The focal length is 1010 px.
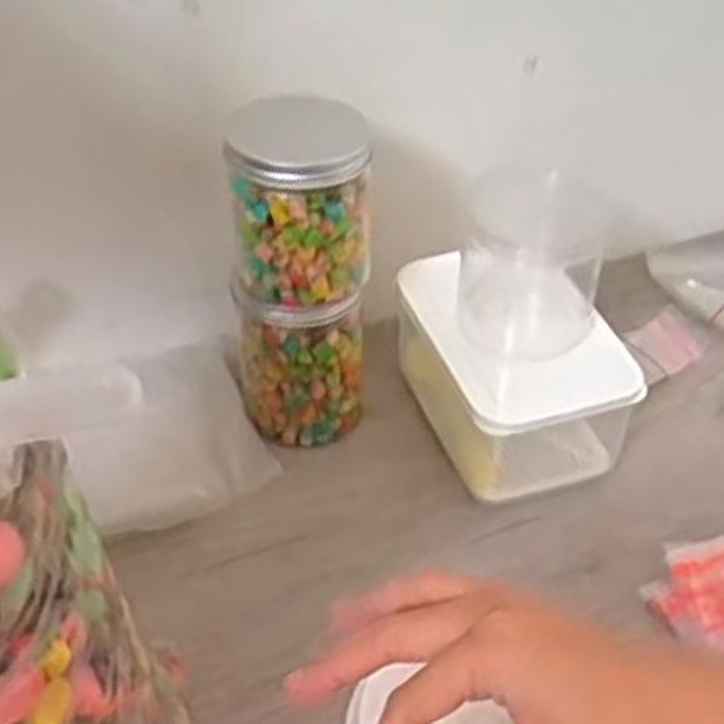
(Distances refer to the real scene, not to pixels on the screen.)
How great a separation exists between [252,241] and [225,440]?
152mm

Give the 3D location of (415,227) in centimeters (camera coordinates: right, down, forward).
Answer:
(4.2, -10.3, 79.8)

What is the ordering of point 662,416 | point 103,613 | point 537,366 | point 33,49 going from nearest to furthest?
point 103,613 → point 33,49 → point 537,366 → point 662,416

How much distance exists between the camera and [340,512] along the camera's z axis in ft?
2.331

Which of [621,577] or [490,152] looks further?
[490,152]

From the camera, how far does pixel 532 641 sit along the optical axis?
0.281 metres

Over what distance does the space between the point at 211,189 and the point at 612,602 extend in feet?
1.308

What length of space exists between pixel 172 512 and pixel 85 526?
29.6 cm

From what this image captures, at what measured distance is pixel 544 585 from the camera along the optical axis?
665 millimetres

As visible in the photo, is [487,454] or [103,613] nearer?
[103,613]

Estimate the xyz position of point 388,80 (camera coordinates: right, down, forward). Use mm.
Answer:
(22, -210, 789)

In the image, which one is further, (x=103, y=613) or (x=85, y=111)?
(x=85, y=111)

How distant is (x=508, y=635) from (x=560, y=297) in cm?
49.0

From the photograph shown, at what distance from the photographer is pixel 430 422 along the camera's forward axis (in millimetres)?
767

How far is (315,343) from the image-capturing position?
704 millimetres

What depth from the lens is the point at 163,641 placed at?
62.2 centimetres

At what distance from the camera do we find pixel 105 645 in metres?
0.371

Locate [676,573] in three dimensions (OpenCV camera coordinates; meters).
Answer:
(0.204, 0.137, 0.633)

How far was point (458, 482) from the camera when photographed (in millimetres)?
725

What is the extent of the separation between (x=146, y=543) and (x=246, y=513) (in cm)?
7.1

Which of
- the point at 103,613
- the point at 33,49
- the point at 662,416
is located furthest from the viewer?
the point at 662,416

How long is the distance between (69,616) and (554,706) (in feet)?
0.548

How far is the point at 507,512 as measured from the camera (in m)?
0.700
